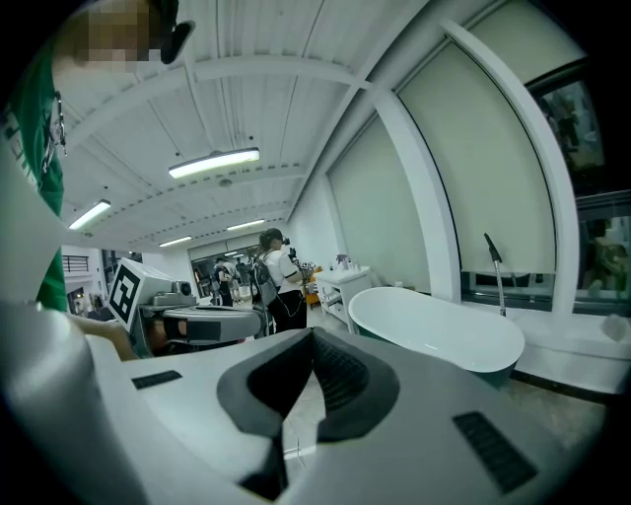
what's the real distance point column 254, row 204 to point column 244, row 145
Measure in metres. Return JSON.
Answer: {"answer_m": 2.33}
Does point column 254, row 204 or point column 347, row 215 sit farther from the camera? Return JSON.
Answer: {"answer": "point column 254, row 204"}
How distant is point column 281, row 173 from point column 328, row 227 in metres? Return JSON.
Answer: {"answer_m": 1.36}
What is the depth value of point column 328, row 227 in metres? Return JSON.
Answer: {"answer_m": 2.68}
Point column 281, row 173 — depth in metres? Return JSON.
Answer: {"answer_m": 2.54}
